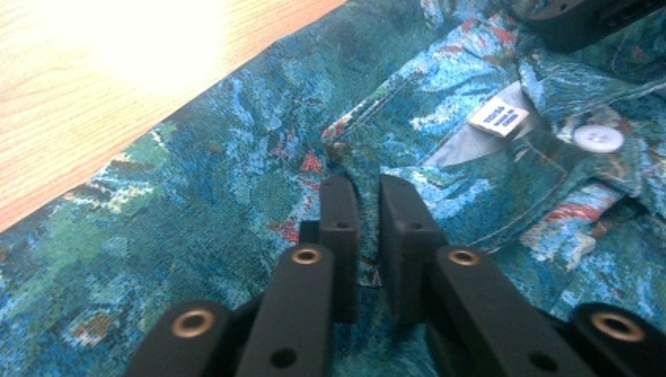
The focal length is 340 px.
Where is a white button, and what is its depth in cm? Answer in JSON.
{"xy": [600, 139], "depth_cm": 10.2}
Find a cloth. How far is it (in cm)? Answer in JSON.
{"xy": [354, 99], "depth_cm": 12.0}
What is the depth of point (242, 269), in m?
0.096
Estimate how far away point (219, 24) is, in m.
0.169
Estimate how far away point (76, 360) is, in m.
0.078
